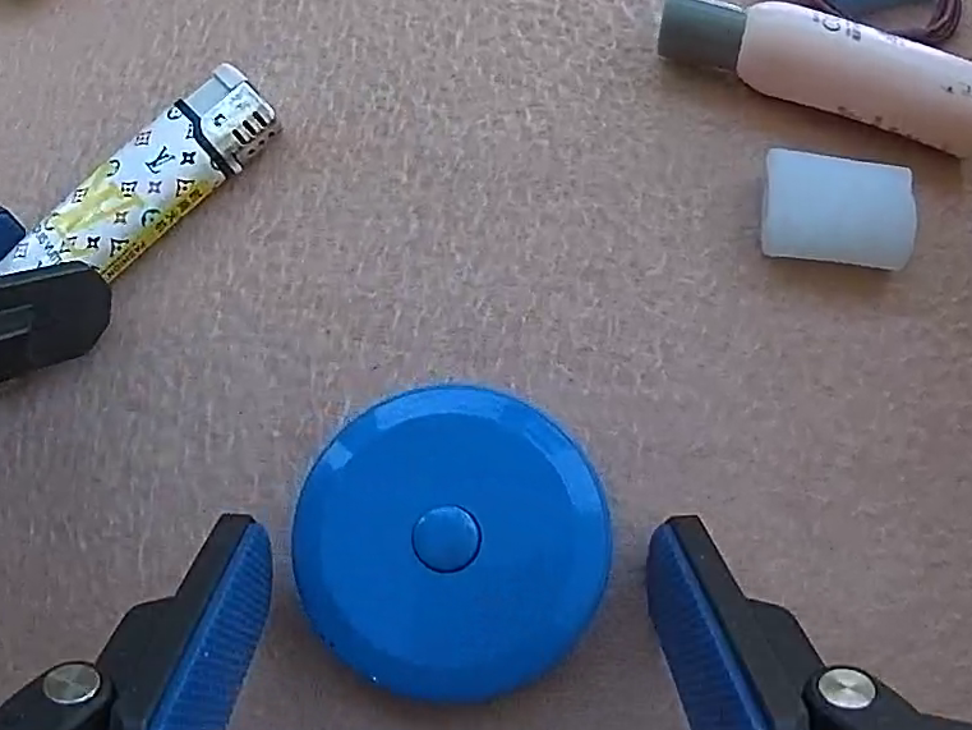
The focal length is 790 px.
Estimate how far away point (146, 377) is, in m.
0.14
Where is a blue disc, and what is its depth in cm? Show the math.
Pixel: (448, 545)
Edges: (357, 672), (545, 415)
Size in the image = sqrt((545 - 357)**2 + (672 - 415)**2) = 318 px
Actual size ~ 4.7 cm
Distance = focal length * actual size / size in the image = 790 * 4.7 / 318 = 11.7 cm
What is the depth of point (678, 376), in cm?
13.1
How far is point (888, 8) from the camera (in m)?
0.15
